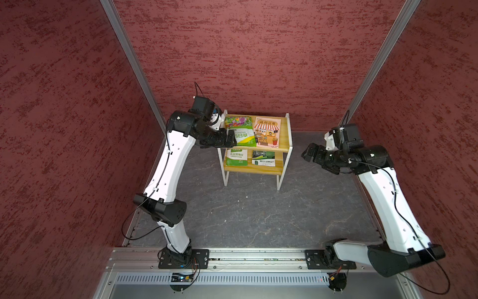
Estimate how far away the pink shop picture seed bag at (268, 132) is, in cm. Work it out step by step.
Edges: (255, 131), (280, 133)
Actual size ≈ 10.2 cm
Apparent size = √((280 - 255)² + (133 - 131)²) = 25 px
Focal length ≈ 180 px
Distance = focal length · actual size / apparent size = 180 · 10.2 / 25 = 73.4 cm
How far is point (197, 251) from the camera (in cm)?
76.8
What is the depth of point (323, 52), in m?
0.869
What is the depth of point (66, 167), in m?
0.569
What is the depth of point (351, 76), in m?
0.967
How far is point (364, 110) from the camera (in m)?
1.018
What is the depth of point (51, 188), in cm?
52.4
